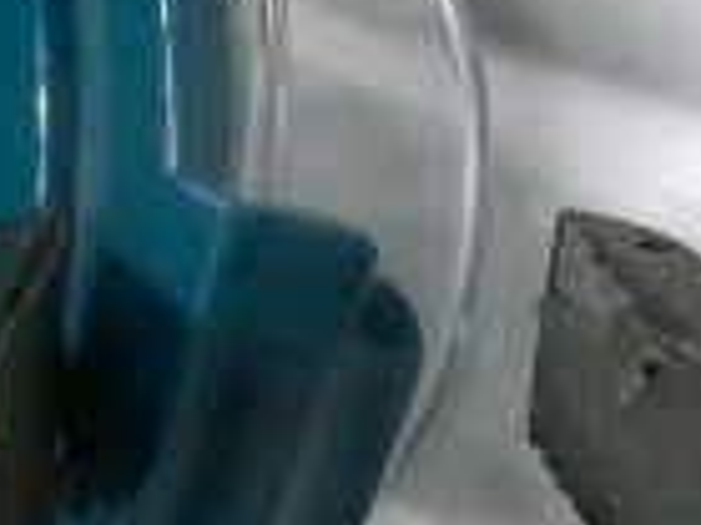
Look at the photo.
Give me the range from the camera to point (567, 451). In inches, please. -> 4 in
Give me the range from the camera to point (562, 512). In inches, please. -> 6 in
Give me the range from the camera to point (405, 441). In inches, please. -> 7 in
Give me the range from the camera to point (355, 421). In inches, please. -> 5 in
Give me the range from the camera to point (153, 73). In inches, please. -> 4 in
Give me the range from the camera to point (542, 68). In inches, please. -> 7 in
